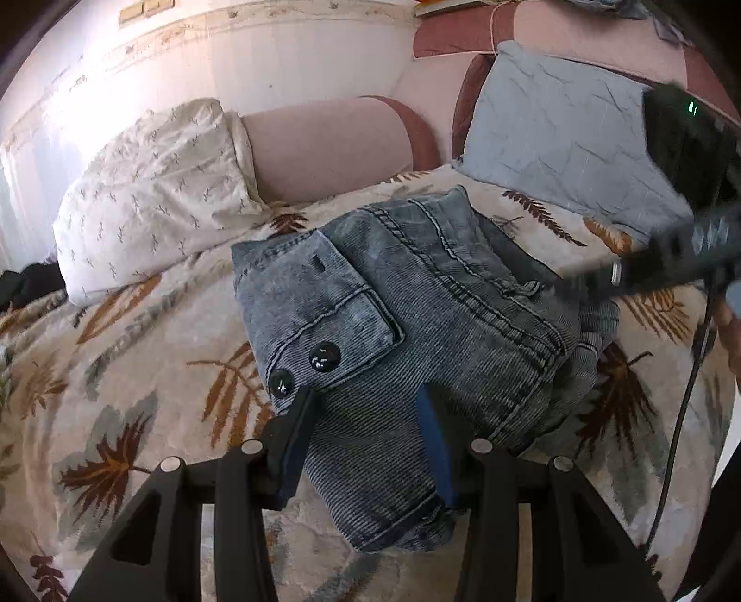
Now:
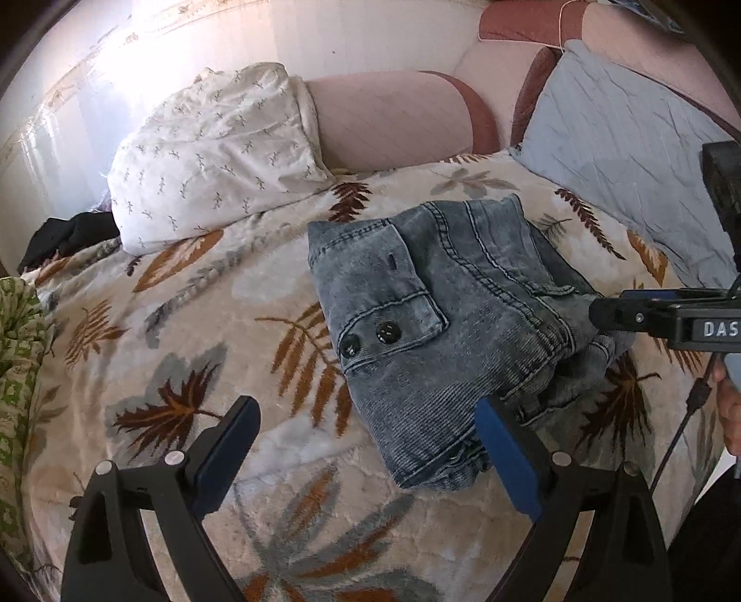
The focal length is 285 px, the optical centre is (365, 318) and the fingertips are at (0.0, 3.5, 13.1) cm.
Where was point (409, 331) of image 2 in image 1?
[350, 349]
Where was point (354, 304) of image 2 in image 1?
[280, 329]
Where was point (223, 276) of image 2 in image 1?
[157, 320]
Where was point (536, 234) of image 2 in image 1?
[488, 226]
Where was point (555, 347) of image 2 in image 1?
[546, 360]
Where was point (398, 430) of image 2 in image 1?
[356, 482]
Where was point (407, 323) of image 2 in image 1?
[346, 337]
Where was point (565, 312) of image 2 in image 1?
[545, 314]
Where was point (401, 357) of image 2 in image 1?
[348, 393]
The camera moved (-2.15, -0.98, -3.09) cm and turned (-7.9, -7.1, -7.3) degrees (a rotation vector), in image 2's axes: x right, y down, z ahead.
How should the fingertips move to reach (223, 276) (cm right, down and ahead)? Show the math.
In image 1: (157, 320)
Lens distortion: too large to triangulate
Depth by eye ~ 29.5 cm
Right of the camera ~ -16.3 cm
Down from the camera ~ -4.8 cm
Offset = (right, down, depth) - fingertips = (-16.3, -4.8, 29.5) - (0.0, 3.5, 13.1) = (-16.3, -8.3, 16.4) cm
Is that point where the fingertips would close? no
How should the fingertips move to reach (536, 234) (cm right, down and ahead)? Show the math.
In image 1: (488, 226)
Lens distortion: too large to triangulate
Depth by eye ~ 24.3 cm
Right of the camera ~ 17.5 cm
Down from the camera ~ -8.5 cm
Offset = (right, down, depth) - fingertips = (17.5, -8.5, 24.3) - (0.0, 3.5, 13.1) = (17.5, -12.0, 11.2) cm
Is that point where the fingertips would close? no
